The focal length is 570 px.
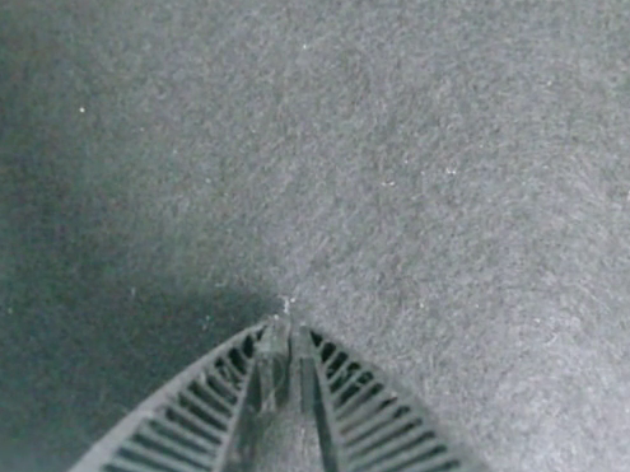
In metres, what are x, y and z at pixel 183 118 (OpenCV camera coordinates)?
(-0.033, -0.029, 0.145)

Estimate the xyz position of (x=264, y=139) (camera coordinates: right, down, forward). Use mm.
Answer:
(-13, -24, 144)

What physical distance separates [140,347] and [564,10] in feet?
0.44

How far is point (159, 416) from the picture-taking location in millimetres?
97

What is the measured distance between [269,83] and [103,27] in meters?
0.04

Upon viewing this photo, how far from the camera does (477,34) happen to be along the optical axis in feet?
0.48

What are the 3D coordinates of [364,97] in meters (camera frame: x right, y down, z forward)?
(0.012, -0.035, 0.145)

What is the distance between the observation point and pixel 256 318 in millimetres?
139

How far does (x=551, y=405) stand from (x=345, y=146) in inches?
3.12

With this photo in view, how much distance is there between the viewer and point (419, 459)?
0.285 feet

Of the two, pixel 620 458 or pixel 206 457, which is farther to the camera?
pixel 620 458

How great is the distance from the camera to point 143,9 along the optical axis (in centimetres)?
14.9

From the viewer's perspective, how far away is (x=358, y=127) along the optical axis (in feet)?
0.47

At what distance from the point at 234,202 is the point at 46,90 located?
56 millimetres

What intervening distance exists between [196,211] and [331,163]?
0.04 metres

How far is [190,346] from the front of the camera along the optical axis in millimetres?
138

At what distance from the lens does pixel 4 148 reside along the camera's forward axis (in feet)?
0.48

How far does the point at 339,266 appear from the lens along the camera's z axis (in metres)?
0.14

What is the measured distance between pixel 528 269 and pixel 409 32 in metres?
0.07

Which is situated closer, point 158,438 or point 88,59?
point 158,438
